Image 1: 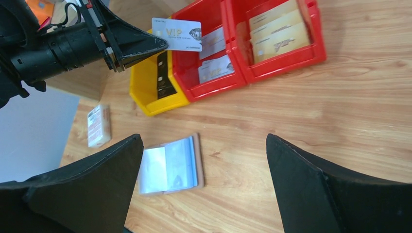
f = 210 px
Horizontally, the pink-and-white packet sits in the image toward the left.
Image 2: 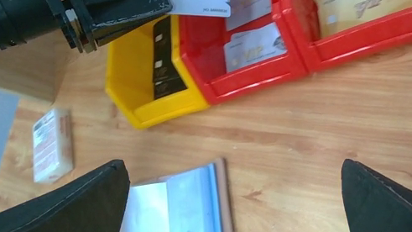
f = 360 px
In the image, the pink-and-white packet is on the left.
